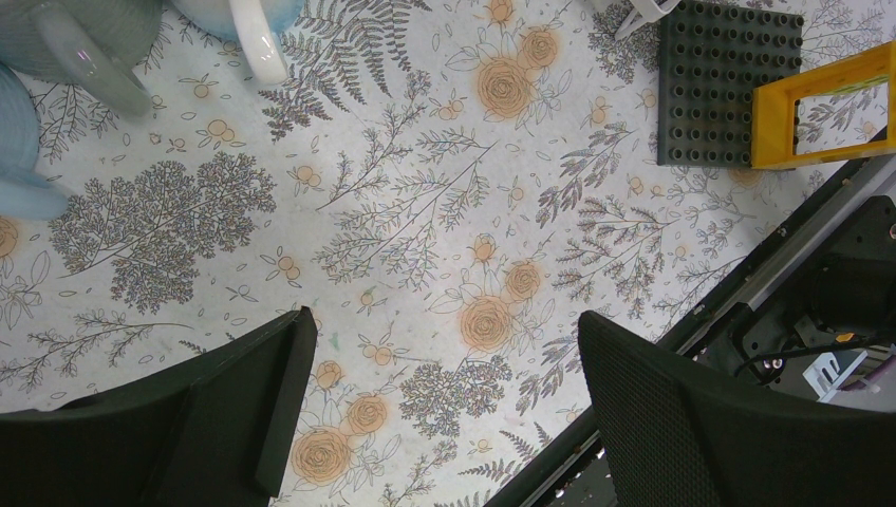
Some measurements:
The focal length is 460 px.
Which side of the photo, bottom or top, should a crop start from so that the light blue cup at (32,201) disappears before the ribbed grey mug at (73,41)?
bottom

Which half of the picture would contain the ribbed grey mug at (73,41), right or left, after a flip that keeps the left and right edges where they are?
left

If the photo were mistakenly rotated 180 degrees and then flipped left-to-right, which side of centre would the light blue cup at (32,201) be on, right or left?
left

